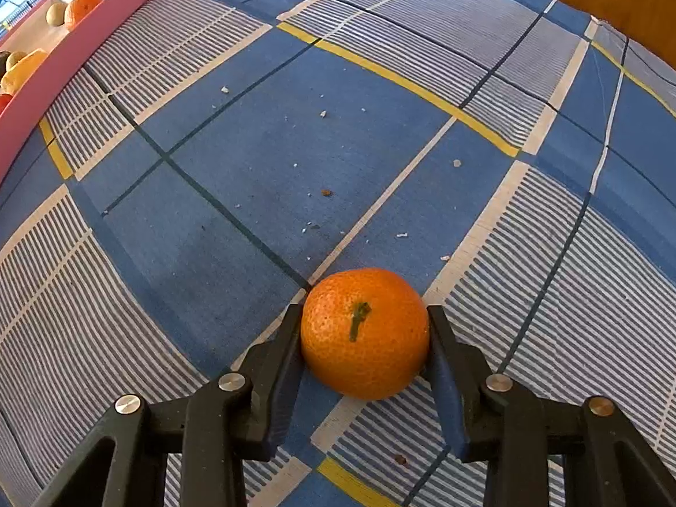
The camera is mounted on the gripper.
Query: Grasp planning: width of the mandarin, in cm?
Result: 3.8
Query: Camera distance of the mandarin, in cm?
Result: 9.2
